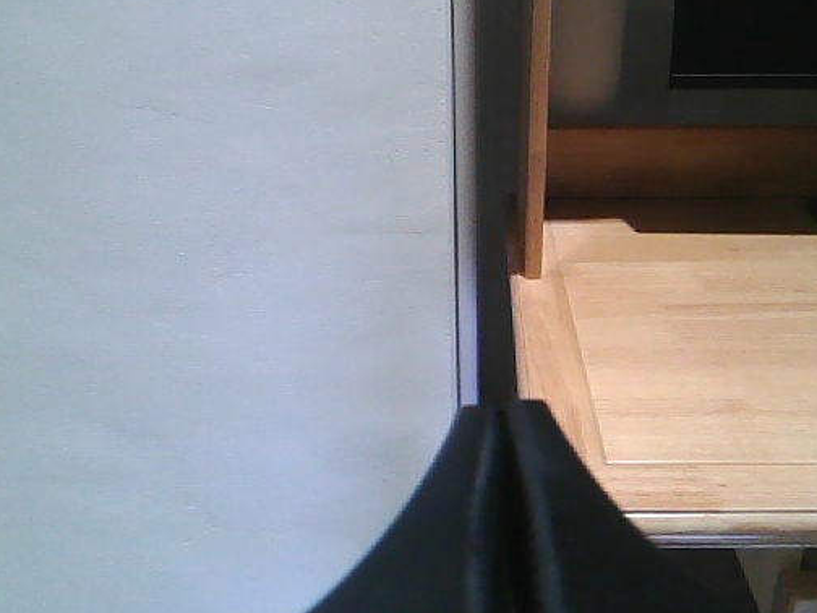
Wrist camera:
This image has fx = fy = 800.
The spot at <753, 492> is 0 cm above the tabletop.
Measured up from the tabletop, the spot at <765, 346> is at 0 cm.
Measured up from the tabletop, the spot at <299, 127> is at 14 cm.
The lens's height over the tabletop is 30 cm.
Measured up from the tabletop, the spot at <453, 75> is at 18 cm.
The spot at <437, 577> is 24 cm above the tabletop.
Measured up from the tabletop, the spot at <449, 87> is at 17 cm.
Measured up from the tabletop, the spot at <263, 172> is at 10 cm.
